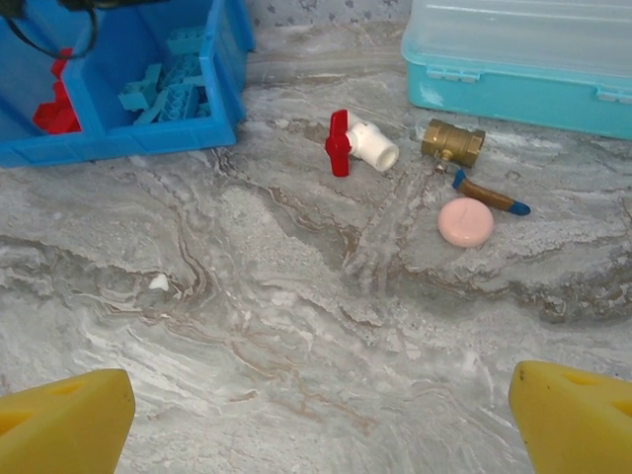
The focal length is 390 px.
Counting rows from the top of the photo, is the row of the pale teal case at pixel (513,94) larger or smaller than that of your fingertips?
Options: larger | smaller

smaller

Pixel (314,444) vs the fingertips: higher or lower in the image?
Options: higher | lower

lower

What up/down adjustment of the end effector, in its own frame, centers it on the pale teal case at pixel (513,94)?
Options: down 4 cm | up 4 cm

up 4 cm

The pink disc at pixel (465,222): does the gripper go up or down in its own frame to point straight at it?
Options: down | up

down

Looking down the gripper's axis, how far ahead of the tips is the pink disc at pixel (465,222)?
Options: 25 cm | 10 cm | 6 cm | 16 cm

25 cm

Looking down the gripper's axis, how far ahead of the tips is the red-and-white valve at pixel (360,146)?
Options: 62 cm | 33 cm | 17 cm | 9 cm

33 cm

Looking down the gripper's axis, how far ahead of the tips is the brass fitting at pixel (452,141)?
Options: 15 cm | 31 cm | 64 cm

31 cm

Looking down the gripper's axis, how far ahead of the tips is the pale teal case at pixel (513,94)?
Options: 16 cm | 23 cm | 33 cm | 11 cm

33 cm

